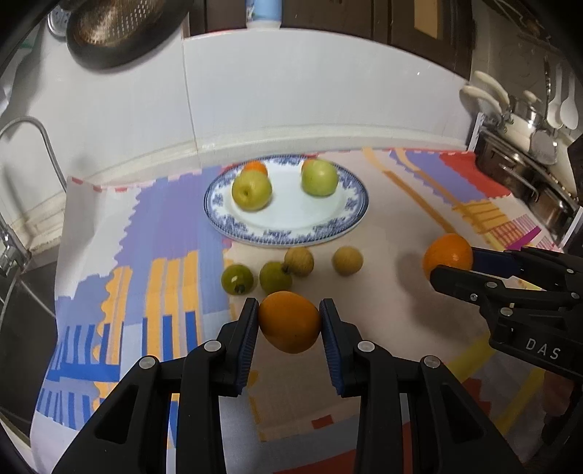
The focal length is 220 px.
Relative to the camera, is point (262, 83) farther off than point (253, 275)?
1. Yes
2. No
1

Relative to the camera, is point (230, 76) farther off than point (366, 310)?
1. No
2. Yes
2

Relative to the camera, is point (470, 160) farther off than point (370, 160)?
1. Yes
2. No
1

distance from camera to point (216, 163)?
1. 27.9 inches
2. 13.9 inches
2

